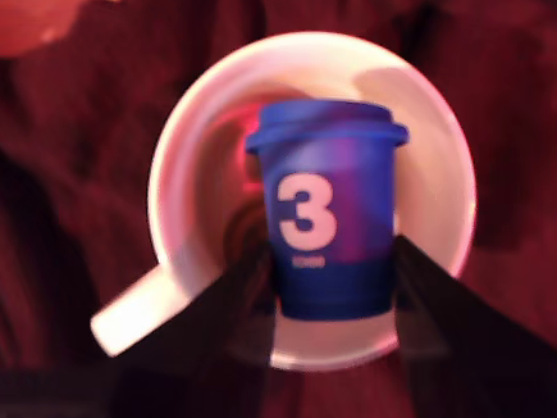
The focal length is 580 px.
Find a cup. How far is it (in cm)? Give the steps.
Location: (325, 154)
Endpoints: (327, 100), (327, 319)
Size in pixels = 319 − 100 = 219 px
Physical size ≈ 4.2 cm
Distance from the camera = focal length × physical size ÷ size in pixels = 580 × 4.2 ÷ 219 = 11.1 cm
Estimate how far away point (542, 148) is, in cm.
22.6
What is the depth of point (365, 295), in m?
0.11
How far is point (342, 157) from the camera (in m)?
0.11
